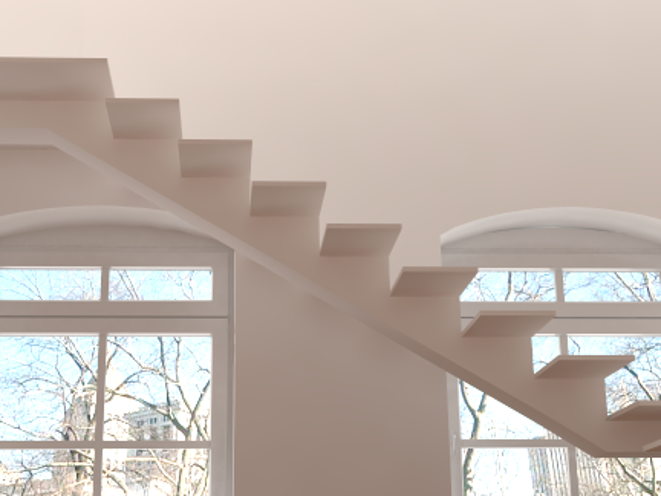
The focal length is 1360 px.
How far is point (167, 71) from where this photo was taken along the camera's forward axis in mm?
6718

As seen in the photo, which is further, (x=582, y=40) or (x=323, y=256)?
(x=582, y=40)

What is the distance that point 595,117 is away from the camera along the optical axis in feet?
22.4

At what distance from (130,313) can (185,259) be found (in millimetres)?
382

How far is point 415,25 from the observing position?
6881 mm

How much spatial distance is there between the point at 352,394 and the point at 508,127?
155cm

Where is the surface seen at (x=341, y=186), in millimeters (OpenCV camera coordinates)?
(56, -304, 6634)

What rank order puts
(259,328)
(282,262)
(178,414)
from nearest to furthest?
(282,262) < (259,328) < (178,414)

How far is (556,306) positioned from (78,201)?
2.44 m

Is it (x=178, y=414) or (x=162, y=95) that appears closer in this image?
(x=162, y=95)

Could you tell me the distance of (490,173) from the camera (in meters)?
6.71

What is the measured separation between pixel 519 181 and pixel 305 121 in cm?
110

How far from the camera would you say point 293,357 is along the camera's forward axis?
252 inches

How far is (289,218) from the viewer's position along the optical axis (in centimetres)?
587

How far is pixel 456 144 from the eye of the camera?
265 inches

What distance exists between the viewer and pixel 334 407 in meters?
6.36

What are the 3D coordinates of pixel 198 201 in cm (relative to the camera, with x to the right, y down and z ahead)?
(-57, -20, 586)

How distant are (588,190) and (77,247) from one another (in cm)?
256

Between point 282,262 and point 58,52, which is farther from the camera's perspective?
point 58,52

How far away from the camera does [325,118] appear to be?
6.72 m

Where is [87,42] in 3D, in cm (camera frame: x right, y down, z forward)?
(-122, -103, 673)

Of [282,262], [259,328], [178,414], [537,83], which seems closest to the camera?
[282,262]

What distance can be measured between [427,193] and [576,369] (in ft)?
4.67
